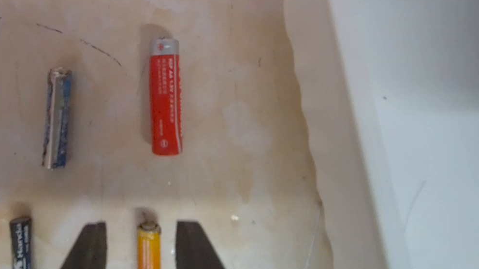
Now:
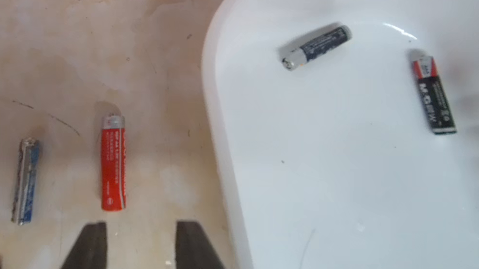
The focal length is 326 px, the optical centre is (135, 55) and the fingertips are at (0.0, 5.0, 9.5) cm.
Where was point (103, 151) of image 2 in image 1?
[153, 84]
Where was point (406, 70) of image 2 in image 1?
out of view
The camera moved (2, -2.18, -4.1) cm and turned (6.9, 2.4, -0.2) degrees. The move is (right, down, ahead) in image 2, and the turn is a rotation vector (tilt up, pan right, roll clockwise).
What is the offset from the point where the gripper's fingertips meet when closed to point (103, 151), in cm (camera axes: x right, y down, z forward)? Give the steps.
Match in image 1: (153, 84)
Lens distortion: small
Without the rotation = (153, 84) rotated by (-6.9, -2.4, 0.2) degrees = (139, 124)
Disparity in x = 139 - 103 = 36 px
Pixels from centre = 139 - 135 = 4 px
Depth = (focal length * move right - pixels from centre * move ahead) / disparity = (326 * 2 - 4 * (-4.1)) / 36 = (652 - (-16.4)) / 36 = 668.4 / 36 = 18.6 cm
Right of the camera ≈ -1.9 cm
Down from the camera ≈ 5.2 cm
From the fingertips = (right, down, depth) - fingertips = (-1.9, 5.2, 18.6) - (0.0, 5.0, 9.5) = (-1.9, 0.2, 9.1) cm
Would the fingertips close on that exact spot? no
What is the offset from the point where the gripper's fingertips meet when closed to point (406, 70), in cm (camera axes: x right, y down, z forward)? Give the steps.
Match in image 1: out of view, so can't triangulate
Estimated depth ≈ 19.5 cm
Right of the camera = (x - centre x) * depth / focal length = (406 - 135) * 19.5 / 326 = 16.2 cm
Down from the camera = (y - centre y) * depth / focal length = (70 - 55) * 19.5 / 326 = 0.9 cm
From the fingertips = (right, down, depth) - fingertips = (16.2, 0.9, 19.5) - (0.0, 5.0, 9.5) = (16.2, -4.1, 10.0) cm
Would the fingertips close on that exact spot? no
